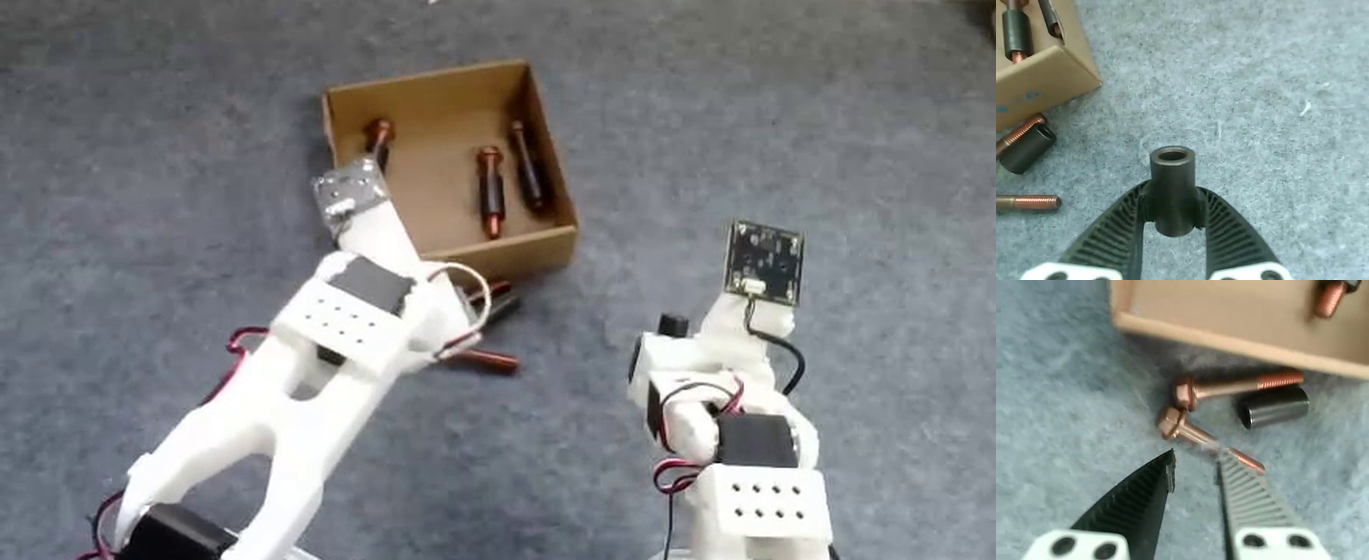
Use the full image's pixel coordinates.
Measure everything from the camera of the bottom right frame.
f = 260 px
The depth of the loose sleeve seen at 1274,406 is 150 millimetres.
Side to side, the width of the loose sleeve seen at 1274,406 is about 20 millimetres.
